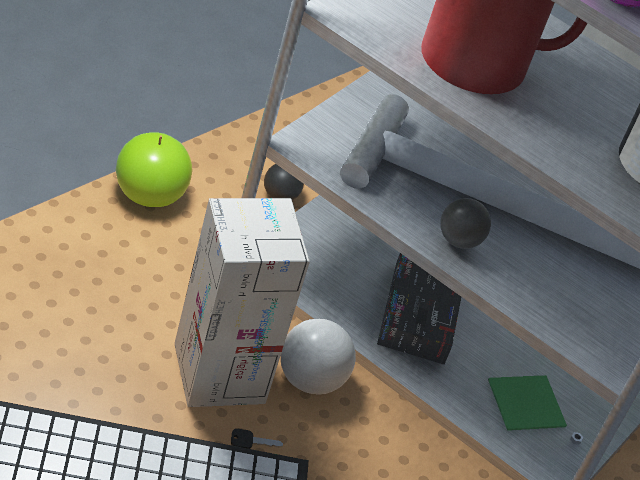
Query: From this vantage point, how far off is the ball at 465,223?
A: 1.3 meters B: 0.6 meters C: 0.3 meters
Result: A
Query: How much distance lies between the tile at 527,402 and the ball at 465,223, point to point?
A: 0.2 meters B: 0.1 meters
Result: A
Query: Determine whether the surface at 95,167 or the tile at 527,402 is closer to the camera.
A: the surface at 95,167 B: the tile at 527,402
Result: B
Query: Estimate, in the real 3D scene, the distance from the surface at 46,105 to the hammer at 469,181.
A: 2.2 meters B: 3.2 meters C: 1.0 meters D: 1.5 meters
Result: D
